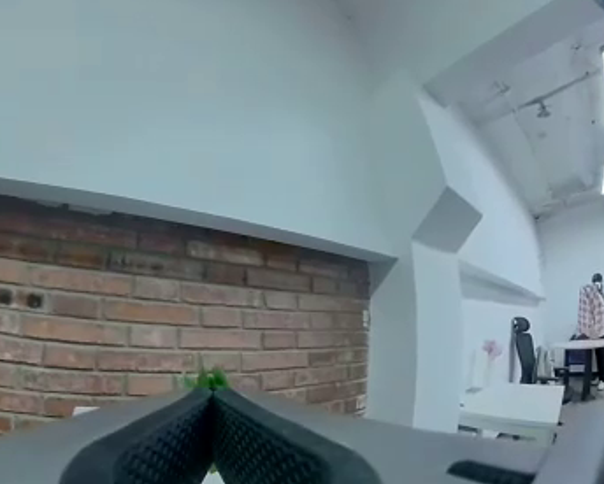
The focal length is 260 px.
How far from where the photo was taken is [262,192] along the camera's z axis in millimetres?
640

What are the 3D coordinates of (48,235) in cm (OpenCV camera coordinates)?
(-53.4, -2.4, 39.7)

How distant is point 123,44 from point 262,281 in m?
0.750

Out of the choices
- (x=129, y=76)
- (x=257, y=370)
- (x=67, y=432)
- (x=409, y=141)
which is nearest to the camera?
(x=67, y=432)

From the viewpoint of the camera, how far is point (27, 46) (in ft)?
1.065

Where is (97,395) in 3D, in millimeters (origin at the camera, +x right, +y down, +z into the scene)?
(-412, 334, 391)

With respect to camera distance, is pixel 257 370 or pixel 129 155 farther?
pixel 257 370

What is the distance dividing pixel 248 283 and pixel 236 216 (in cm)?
21.6

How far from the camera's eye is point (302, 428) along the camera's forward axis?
0.073m

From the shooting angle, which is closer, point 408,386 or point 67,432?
point 67,432

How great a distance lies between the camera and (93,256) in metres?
0.458

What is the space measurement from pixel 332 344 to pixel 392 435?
83.7cm

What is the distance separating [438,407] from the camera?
0.876 metres

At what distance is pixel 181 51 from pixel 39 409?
96.6 centimetres

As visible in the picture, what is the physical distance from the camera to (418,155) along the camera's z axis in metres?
0.956

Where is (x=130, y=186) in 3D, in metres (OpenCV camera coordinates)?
(-0.321, -0.115, 0.433)

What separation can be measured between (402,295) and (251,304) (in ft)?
1.742

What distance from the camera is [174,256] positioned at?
58.7 centimetres

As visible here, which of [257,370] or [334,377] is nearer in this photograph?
[257,370]

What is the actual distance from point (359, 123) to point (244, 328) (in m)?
0.872

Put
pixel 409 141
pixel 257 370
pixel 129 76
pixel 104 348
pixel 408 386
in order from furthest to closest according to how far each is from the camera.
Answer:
pixel 409 141 → pixel 408 386 → pixel 257 370 → pixel 129 76 → pixel 104 348

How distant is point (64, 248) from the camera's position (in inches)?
16.43

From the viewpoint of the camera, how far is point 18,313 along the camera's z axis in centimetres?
32.2
